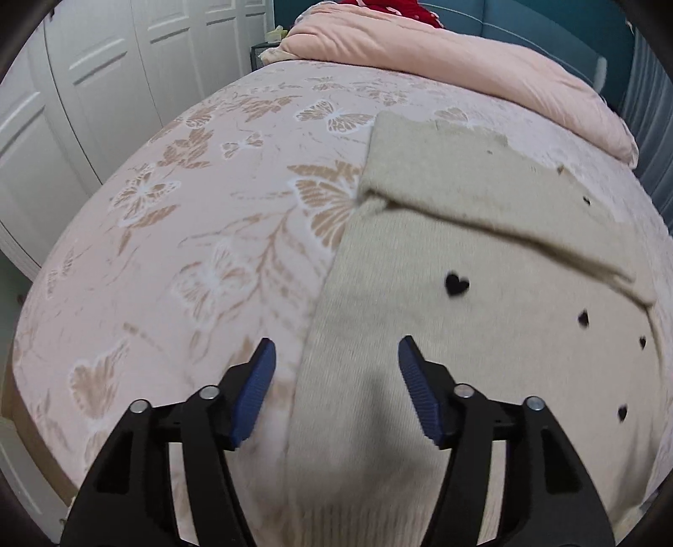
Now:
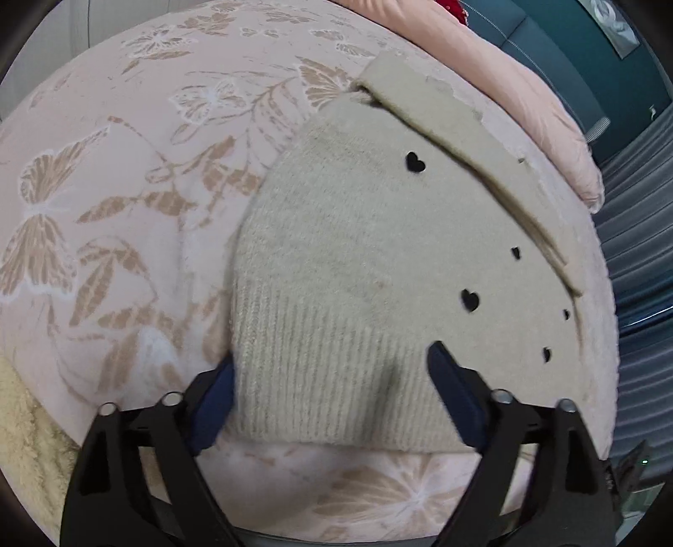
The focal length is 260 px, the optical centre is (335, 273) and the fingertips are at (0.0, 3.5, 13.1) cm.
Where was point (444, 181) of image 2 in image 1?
[493, 283]
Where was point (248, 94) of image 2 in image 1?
[249, 259]
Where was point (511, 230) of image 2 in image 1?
[574, 290]
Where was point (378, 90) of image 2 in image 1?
[390, 189]
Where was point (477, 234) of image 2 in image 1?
[537, 333]
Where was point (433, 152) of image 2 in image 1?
[473, 245]
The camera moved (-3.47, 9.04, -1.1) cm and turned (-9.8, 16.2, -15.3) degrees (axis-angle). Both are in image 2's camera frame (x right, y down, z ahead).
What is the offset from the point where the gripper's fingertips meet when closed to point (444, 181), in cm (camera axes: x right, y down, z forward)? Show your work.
Match in image 1: (493, 283)
Lens distortion: too large to triangulate
Depth by eye ≈ 22.7 cm
Right of the camera ≈ 10.7 cm
Down from the camera ≈ -9.1 cm
Offset = (right, down, depth) - fingertips = (10.7, -9.1, 22.7) - (0.0, 3.5, 13.1) = (10.7, -12.6, 9.6) cm
Between the fingers? no
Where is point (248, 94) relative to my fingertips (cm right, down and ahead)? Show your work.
Match in image 1: (249, 259)
Lens distortion: too large to triangulate
Depth by eye ≈ 17.9 cm
Right of the camera ≈ -7.7 cm
Down from the camera ≈ -15.8 cm
Offset = (right, down, depth) - fingertips = (-7.7, -15.8, 17.9) - (0.0, 3.5, 13.1) = (-7.7, -19.3, 4.8) cm
Between the fingers? no
